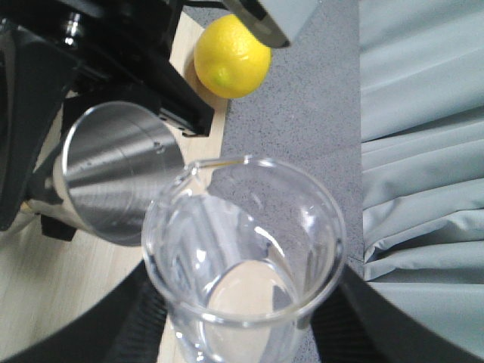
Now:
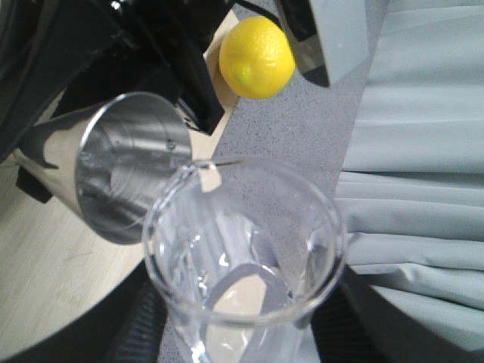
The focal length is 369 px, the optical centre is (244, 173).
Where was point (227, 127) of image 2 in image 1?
[226, 133]
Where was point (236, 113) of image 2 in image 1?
[232, 117]
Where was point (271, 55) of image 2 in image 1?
[241, 49]
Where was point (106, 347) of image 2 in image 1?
on the gripper
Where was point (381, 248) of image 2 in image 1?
[425, 206]
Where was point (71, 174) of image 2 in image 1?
moved
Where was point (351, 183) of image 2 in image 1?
[375, 151]
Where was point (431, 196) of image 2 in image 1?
[459, 138]
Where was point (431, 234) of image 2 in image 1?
[472, 176]
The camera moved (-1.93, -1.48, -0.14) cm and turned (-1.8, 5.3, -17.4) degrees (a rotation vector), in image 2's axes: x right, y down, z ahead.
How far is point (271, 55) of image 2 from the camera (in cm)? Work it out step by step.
Same point in image 1: (241, 49)
Lens distortion: small
Corrected for the turn = (241, 49) rotated by (1.8, -5.3, 17.4) degrees = (247, 36)
Disparity in x = 247 - 271 = -24 px
Pixels from centre = 247 - 244 = 3 px
Depth = (focal length · move right - pixels from centre · move ahead) / disparity = (369 · (-1.93) - 3 · (-0.14)) / (-24) = (-712.17 - (-0.42)) / (-24) = -711.75 / (-24) = 29.7 cm
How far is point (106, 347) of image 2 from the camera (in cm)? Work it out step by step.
Same point in image 1: it moves with the camera, so can't triangulate
Depth ≈ 6.5 cm
